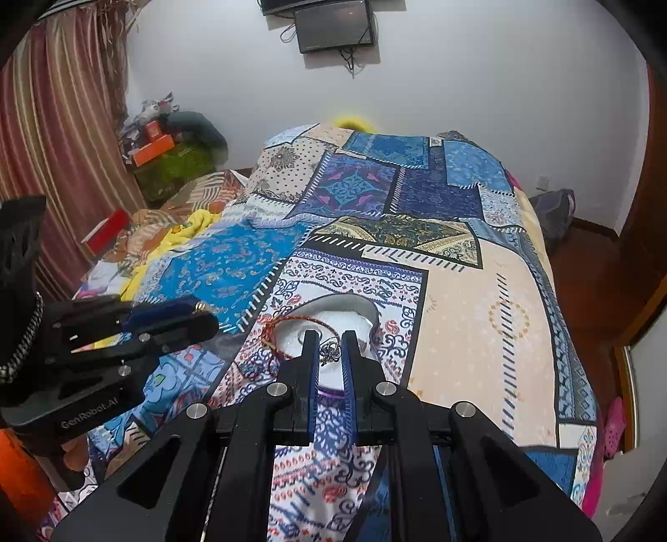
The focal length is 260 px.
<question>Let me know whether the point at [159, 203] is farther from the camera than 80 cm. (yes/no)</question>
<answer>Yes.</answer>
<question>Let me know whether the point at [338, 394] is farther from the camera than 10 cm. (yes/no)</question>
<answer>Yes.</answer>
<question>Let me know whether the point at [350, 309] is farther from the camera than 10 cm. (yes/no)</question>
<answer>Yes.</answer>
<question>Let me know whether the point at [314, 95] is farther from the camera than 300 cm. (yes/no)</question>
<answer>No.</answer>
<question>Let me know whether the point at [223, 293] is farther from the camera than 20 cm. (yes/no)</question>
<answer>Yes.</answer>
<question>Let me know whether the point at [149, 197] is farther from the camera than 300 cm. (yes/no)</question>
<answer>No.</answer>
